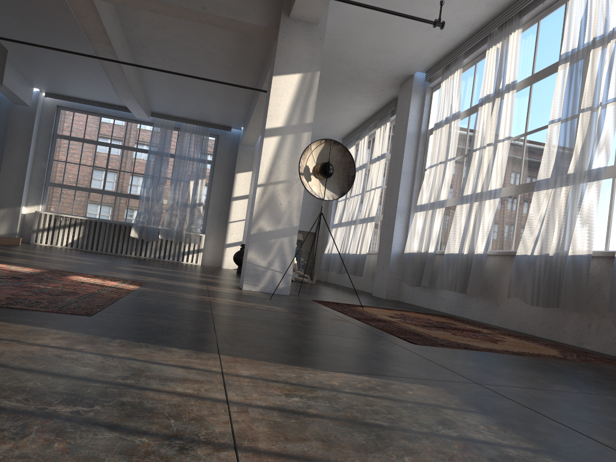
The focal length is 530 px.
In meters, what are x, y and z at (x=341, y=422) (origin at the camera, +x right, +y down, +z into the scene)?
(0.03, 0.49, 1.45)

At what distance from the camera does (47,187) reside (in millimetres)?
14149

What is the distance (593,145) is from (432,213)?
326 cm

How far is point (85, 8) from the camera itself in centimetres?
733

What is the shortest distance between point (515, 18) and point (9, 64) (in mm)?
10929

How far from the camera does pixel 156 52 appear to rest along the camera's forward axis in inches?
391

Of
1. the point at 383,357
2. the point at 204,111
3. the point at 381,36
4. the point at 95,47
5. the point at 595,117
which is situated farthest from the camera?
the point at 204,111

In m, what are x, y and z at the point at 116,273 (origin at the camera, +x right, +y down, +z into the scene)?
(-2.59, 0.37, 6.44)

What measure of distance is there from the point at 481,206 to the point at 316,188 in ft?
6.87

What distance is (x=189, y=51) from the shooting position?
31.8ft

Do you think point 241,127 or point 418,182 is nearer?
point 418,182

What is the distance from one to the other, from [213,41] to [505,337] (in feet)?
23.2

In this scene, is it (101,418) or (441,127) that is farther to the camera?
(441,127)

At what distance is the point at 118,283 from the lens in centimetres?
491

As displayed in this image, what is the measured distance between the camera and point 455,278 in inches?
269

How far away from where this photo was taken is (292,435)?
1.28 meters

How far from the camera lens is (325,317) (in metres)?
4.35

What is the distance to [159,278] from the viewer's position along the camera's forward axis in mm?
6633

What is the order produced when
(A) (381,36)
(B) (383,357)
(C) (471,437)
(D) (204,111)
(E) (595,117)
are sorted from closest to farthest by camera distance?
(C) (471,437) < (B) (383,357) < (E) (595,117) < (A) (381,36) < (D) (204,111)

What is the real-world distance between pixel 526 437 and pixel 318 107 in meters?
11.2

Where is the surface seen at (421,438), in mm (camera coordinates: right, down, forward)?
(239, 515, 1401)

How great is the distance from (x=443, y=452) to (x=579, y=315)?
4073mm
